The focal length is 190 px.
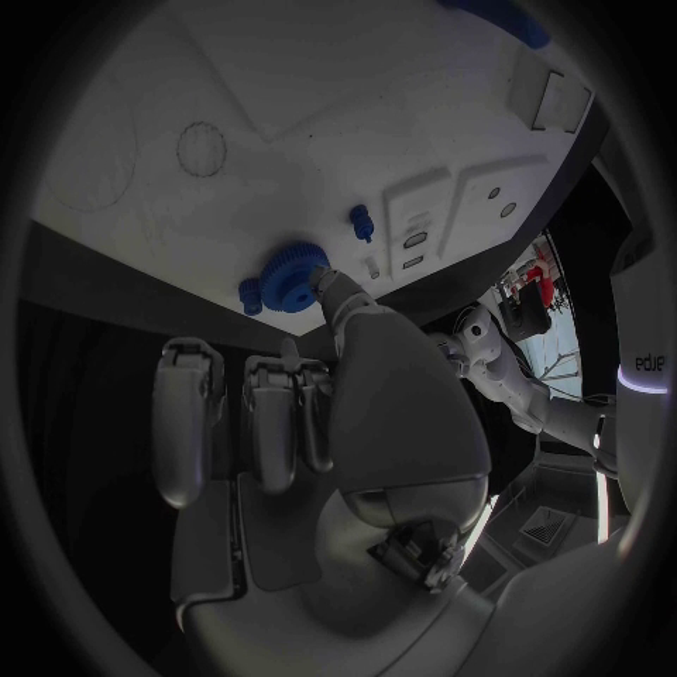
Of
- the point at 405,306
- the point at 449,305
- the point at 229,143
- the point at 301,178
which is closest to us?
the point at 229,143

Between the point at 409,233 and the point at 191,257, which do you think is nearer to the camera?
the point at 191,257

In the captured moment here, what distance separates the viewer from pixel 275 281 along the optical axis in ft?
0.461

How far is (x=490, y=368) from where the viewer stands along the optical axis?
0.982 ft

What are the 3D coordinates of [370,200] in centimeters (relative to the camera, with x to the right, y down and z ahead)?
(2.6, -7.9, 12.0)

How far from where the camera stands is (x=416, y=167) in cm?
10.0

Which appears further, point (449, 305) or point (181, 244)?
point (449, 305)

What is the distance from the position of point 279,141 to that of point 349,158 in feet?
0.130

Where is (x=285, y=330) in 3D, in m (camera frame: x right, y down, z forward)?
(-0.076, -0.010, 0.291)

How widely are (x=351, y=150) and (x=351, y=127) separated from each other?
0.012 metres

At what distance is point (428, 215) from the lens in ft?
0.445

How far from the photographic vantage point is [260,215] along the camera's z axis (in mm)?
103

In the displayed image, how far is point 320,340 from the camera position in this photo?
421mm

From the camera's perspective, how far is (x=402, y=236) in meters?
0.153

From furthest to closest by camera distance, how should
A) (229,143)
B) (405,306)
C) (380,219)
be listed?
(405,306) → (380,219) → (229,143)

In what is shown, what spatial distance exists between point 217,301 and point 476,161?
241 mm

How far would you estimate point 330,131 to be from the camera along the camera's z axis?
73 millimetres

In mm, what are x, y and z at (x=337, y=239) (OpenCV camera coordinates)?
(3, -65, 147)

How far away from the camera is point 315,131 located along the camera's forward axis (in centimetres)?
7.1

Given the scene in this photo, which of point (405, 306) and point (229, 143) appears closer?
point (229, 143)

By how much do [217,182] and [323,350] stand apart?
455mm

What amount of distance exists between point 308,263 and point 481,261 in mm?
330

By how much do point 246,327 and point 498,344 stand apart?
42.7 cm
